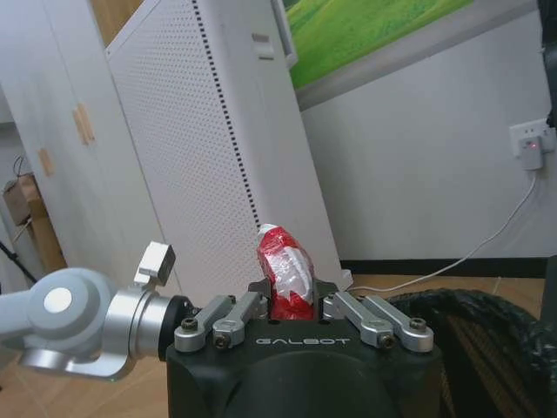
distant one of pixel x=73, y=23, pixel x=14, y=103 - pixel x=14, y=103
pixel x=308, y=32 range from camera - 1.2 m
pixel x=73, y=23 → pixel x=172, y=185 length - 0.8 m
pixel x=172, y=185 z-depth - 1.1 m
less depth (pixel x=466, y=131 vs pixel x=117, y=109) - pixel x=466, y=131
